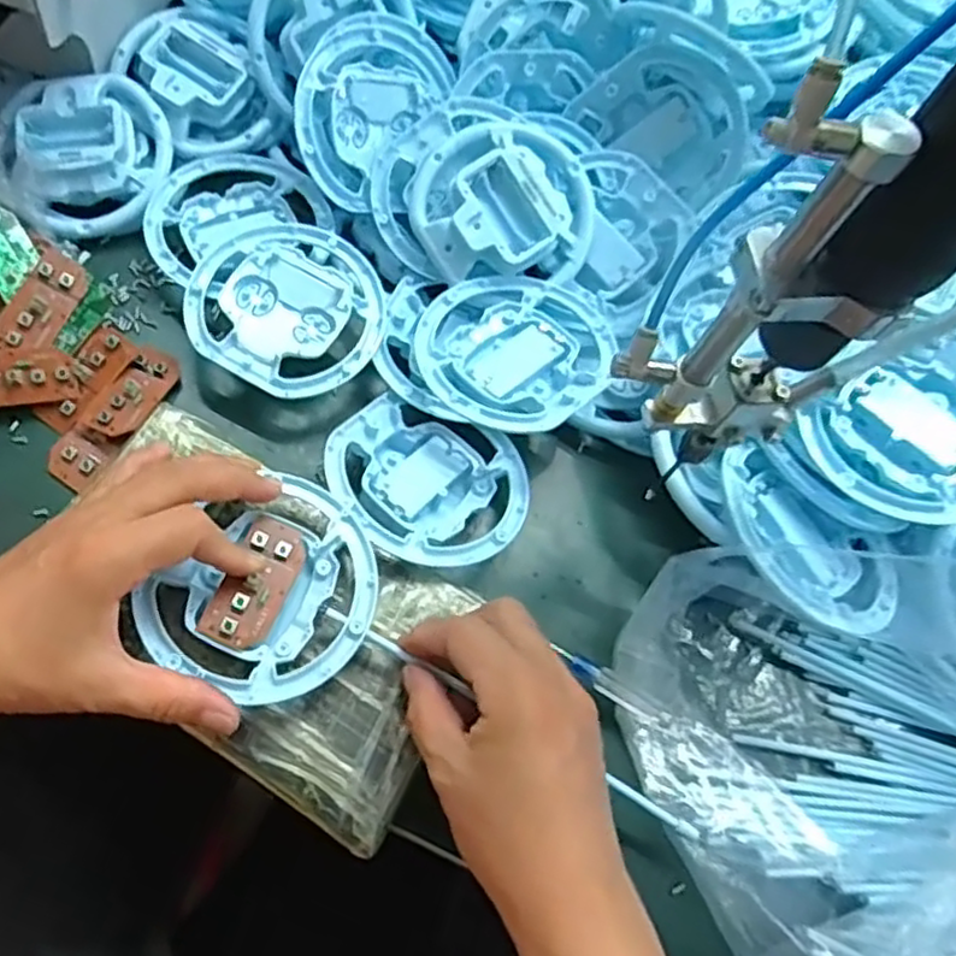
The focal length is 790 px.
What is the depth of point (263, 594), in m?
0.35
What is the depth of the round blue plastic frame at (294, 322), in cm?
43.5
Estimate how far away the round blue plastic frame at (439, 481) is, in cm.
40.8
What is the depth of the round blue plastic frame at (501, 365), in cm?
42.8
